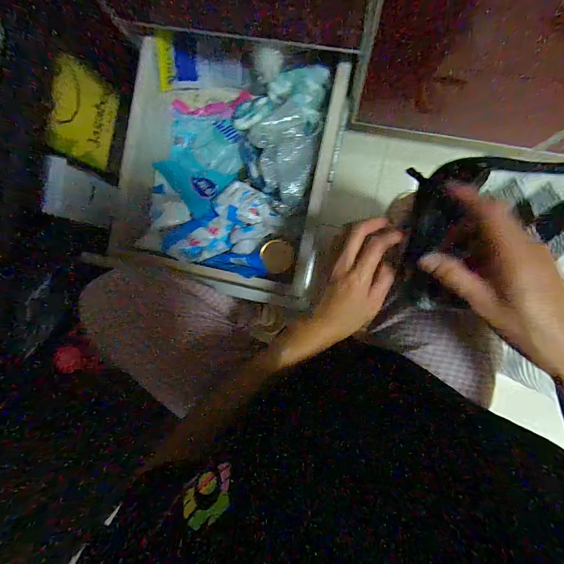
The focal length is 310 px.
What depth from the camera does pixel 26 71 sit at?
48.0 cm

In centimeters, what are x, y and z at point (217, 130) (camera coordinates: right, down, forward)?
(-13.8, -32.3, 65.3)

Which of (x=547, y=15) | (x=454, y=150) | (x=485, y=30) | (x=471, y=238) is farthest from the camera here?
(x=454, y=150)

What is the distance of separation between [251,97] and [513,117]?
0.528 m

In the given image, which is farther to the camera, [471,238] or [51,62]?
[51,62]

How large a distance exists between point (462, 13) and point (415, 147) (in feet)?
0.801

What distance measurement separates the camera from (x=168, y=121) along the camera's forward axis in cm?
65.0

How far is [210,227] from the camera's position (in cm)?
62.8

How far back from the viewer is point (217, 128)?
2.138ft

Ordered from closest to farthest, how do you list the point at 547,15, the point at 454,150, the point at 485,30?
the point at 547,15 → the point at 485,30 → the point at 454,150

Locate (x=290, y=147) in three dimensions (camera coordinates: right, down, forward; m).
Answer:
(0.016, -0.252, 0.575)

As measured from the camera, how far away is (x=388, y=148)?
75.7cm

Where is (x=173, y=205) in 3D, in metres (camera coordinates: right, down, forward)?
(-0.218, -0.153, 0.617)

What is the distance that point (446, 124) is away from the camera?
0.690m

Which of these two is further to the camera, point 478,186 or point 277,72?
point 277,72

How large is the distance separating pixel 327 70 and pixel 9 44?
19.42 inches

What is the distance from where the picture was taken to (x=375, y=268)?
12.89 inches

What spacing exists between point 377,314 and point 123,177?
532 mm

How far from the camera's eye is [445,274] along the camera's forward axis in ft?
0.841

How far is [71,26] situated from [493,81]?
788mm

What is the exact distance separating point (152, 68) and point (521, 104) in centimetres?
71.9

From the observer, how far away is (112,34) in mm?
605

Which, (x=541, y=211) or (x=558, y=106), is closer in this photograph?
(x=541, y=211)
